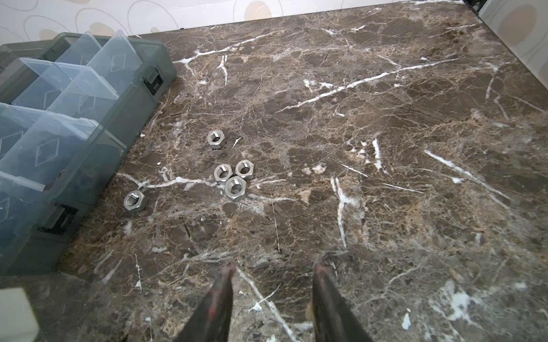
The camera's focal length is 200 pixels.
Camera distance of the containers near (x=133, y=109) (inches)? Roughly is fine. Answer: ~10in
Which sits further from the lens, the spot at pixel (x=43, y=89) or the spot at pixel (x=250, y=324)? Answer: The spot at pixel (x=43, y=89)
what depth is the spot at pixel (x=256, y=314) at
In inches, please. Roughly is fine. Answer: ~7in
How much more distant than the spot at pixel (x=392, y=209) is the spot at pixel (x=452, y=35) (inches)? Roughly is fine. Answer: ~4in
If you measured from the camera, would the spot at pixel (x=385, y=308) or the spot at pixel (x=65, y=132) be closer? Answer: The spot at pixel (x=385, y=308)
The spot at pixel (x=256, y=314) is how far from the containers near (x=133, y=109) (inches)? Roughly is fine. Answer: ~11in
